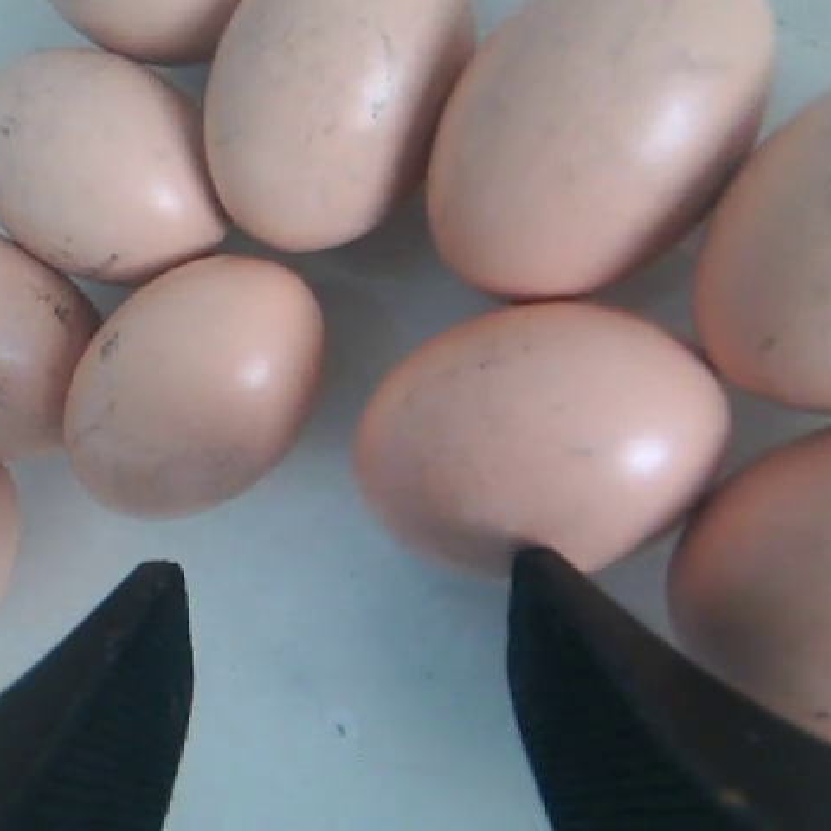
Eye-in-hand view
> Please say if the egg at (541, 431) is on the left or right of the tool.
right
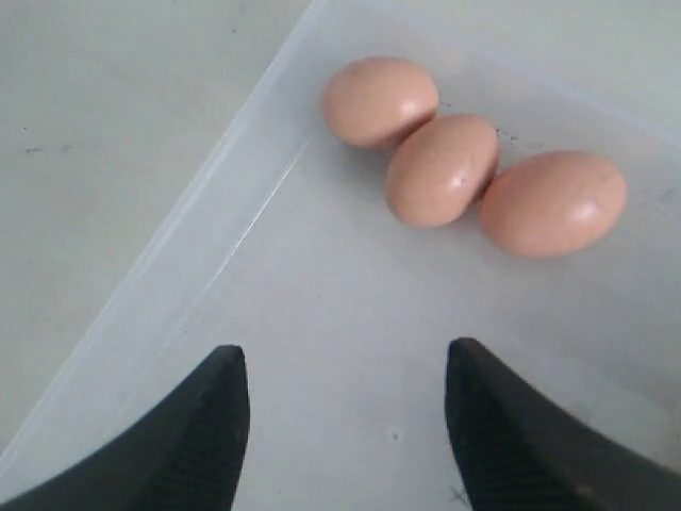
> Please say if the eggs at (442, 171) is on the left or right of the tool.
right
